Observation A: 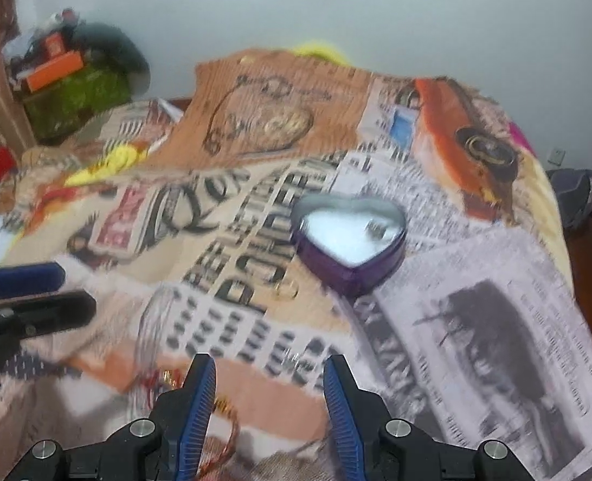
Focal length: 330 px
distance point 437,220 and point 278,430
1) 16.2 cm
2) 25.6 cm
2)
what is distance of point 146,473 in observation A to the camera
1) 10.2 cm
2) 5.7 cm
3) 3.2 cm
2)
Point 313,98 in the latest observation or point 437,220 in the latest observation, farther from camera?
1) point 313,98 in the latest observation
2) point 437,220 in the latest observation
1)
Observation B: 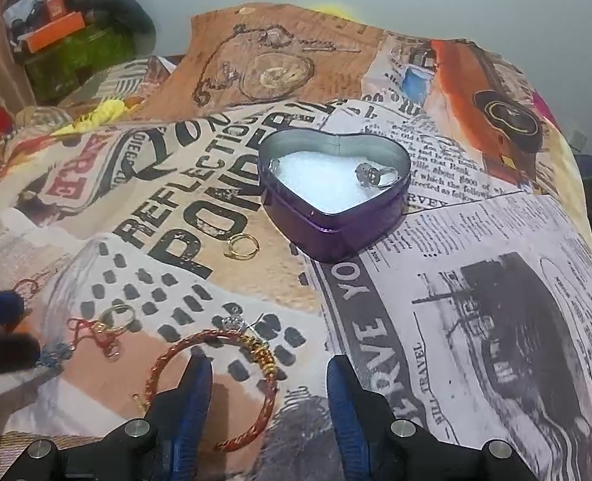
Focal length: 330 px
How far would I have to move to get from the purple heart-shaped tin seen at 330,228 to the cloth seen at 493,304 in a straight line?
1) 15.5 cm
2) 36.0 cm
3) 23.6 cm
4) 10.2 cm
4)
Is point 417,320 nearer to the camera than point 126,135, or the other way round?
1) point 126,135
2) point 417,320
2)
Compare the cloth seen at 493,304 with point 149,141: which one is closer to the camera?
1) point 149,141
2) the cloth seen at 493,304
2)
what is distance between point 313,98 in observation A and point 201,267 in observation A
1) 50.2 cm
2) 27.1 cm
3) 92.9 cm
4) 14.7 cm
1)
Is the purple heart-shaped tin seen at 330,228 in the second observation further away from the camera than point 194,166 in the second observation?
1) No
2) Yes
1)
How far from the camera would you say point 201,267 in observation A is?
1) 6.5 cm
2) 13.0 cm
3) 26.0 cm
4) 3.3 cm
3)
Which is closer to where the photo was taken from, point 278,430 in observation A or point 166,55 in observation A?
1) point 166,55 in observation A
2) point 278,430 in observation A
2)
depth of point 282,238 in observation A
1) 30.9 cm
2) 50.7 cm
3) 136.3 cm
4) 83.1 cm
1)
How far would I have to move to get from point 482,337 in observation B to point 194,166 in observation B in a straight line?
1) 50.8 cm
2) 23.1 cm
2)
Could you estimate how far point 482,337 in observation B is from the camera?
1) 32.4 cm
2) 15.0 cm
2)
